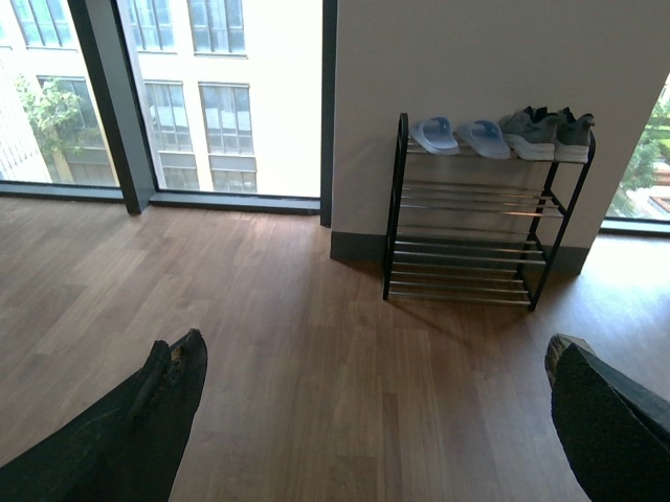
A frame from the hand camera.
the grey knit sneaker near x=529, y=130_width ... 13 cm.
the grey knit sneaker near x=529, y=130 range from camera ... 108 cm.
